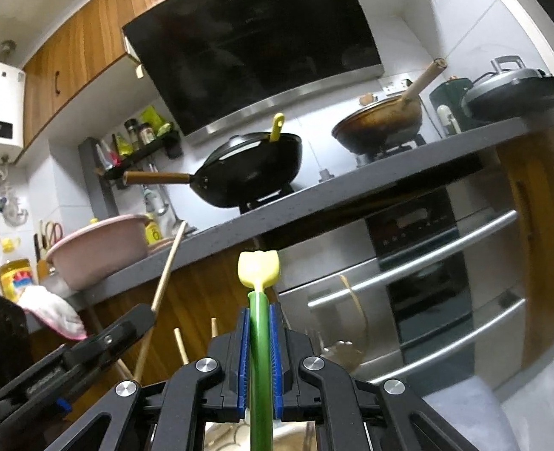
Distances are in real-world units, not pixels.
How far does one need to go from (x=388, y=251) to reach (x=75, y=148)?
1433 mm

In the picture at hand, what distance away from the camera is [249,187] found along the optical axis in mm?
694

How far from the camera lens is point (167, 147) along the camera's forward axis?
1.047 metres

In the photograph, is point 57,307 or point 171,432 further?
point 57,307

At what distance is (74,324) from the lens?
1.358ft

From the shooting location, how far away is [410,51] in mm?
952

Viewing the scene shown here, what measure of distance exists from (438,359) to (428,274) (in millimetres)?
185

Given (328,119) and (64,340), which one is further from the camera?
(328,119)

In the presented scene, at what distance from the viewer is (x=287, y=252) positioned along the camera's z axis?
479 mm

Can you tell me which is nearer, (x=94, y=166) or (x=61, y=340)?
(x=61, y=340)

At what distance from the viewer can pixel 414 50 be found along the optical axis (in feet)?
3.111

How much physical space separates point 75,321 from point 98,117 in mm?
973

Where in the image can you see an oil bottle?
(14, 277)

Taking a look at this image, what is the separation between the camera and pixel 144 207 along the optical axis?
1.093 metres

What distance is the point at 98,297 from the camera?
19.66 inches

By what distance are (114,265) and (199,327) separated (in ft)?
0.790

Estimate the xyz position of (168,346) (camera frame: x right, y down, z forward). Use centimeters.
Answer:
(-24.7, 27.2, 51.4)

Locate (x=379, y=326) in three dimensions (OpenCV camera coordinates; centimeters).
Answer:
(20.7, 19.5, 46.6)
